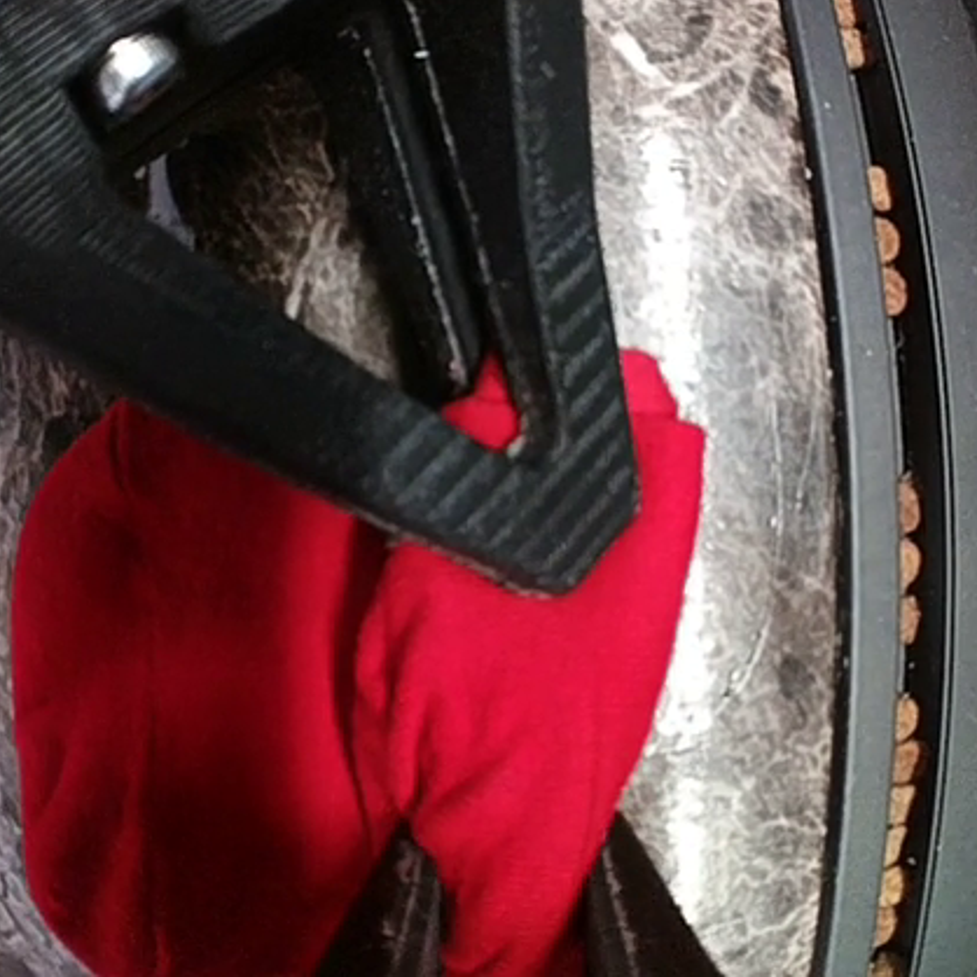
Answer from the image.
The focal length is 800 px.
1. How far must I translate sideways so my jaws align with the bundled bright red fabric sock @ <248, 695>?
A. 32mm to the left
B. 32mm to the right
A
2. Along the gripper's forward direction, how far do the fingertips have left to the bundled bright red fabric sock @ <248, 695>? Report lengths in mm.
8mm
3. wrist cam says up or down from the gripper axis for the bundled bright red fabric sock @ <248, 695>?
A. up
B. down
A
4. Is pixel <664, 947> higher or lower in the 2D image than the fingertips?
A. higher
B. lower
B
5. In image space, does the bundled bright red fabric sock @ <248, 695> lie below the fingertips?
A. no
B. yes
A
